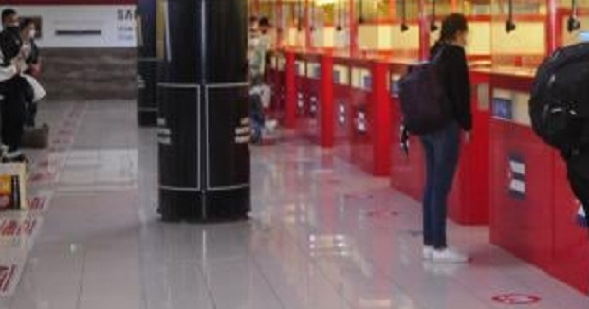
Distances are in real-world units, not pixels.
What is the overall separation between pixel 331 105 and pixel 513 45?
6.33 metres

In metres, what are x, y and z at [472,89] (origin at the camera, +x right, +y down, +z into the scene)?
(1.25, -0.46, 8.89)

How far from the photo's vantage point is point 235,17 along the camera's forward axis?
363 inches

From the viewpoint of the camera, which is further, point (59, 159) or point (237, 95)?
point (59, 159)

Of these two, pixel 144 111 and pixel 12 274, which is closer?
pixel 12 274

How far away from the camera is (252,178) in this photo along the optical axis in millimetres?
12039

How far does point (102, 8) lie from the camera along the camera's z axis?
28710 millimetres

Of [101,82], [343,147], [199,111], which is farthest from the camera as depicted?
[101,82]

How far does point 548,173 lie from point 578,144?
8.41 ft

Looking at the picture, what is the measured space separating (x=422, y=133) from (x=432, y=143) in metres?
0.11

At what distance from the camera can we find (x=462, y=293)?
6.67 meters

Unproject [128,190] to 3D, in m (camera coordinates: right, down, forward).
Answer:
(-1.48, 0.33, 11.39)

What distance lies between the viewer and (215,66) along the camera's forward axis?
9.14 meters

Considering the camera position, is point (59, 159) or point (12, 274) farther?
point (59, 159)

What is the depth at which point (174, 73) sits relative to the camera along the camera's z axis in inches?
360

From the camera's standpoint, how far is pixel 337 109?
14125 mm

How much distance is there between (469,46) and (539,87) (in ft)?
22.1

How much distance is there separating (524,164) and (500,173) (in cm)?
47

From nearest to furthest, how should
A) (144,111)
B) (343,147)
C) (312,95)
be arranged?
(343,147), (312,95), (144,111)

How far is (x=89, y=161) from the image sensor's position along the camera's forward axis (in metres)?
14.2

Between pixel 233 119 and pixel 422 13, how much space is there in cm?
216

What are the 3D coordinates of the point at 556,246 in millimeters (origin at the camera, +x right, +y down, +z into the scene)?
(1457, 515, 7032)

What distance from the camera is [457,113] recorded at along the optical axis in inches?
287
